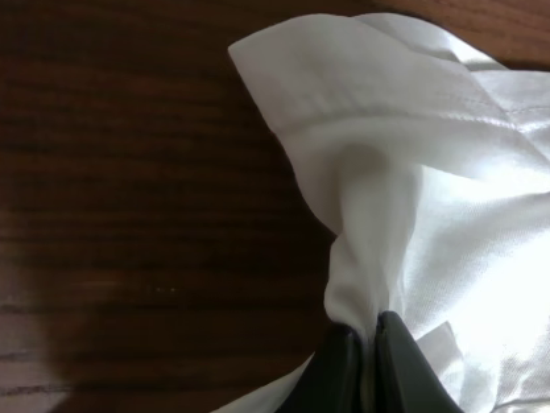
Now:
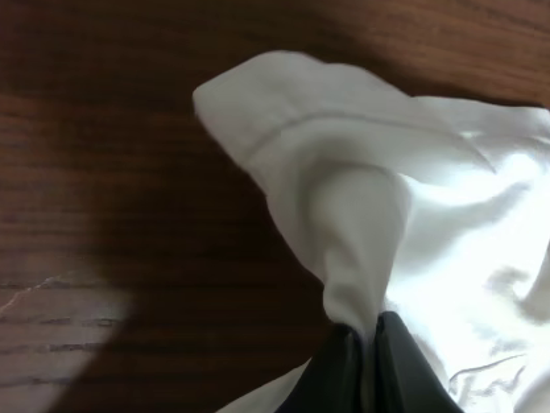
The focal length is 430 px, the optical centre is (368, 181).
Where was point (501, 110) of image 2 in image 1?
out of view
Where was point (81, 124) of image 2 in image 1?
[34, 92]
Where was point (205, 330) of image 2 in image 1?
[206, 361]
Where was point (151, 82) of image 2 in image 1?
[132, 36]
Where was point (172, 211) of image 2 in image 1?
[162, 211]
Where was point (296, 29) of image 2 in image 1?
out of view
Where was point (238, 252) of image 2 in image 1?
[248, 263]
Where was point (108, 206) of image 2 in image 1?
[76, 204]
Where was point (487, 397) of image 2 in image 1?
out of view
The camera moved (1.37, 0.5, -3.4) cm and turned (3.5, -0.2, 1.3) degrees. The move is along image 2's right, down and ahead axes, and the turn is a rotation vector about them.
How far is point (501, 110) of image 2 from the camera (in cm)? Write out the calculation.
In image 1: out of view, so can't triangulate
Depth ≈ 17.7 cm
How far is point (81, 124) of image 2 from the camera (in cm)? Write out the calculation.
In image 1: (34, 92)
Lens distortion: small
Without the rotation = (34, 92) rotated by (-3.5, 0.2, -1.3) degrees = (38, 127)
Shift in x = 38 − 81 = -43 px
Pixels from centre = 38 − 368 = -330 px
Depth = (focal length × move right − pixels from centre × move ahead) / shift = (430 × 1.37 − (-330) × (-3.4)) / (-43) = (589.1 − 1122) / (-43) = -532.9 / (-43) = 12.4 cm
